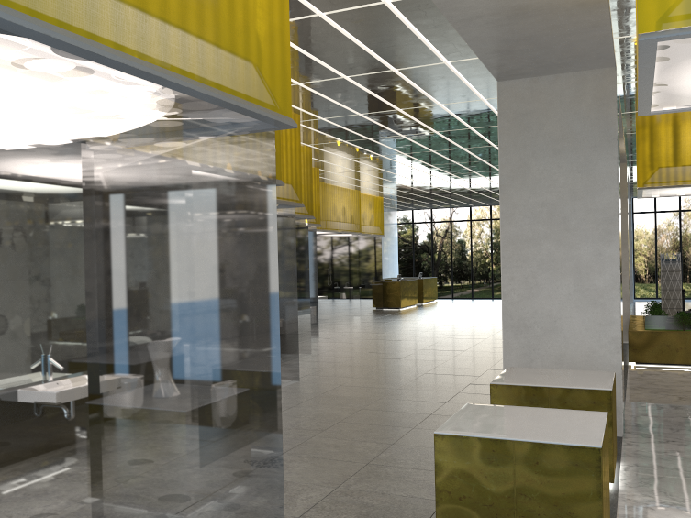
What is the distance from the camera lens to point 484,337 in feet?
89.3

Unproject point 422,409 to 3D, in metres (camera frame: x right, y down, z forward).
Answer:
(1.29, 2.65, 14.29)

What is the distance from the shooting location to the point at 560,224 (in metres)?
12.6

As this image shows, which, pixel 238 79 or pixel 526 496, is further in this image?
pixel 526 496

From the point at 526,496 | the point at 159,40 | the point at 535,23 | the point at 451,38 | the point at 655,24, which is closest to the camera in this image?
the point at 159,40

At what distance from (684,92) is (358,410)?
7869 mm

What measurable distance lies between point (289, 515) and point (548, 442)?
9.39 ft

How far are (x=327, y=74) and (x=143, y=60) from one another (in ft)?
30.8

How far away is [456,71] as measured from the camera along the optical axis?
14.6 m

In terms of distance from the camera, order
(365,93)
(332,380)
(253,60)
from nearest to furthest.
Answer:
1. (253,60)
2. (365,93)
3. (332,380)

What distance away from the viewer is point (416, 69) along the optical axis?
1399cm

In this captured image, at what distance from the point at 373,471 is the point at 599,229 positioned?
5133 mm

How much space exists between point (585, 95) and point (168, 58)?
28.9 feet

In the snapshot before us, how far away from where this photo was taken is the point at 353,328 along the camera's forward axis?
102ft

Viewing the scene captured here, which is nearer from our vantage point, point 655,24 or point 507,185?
point 655,24

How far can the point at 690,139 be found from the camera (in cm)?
1947

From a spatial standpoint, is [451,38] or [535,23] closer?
[535,23]

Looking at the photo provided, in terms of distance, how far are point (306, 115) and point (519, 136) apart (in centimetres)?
616

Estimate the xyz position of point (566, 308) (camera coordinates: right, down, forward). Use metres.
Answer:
(3.20, 0.75, 12.60)

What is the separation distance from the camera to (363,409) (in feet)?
46.6

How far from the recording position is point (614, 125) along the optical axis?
12397 millimetres

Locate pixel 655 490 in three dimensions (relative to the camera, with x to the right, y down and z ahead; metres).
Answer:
(3.37, 2.60, 9.62)

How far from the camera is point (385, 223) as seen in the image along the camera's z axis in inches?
2015
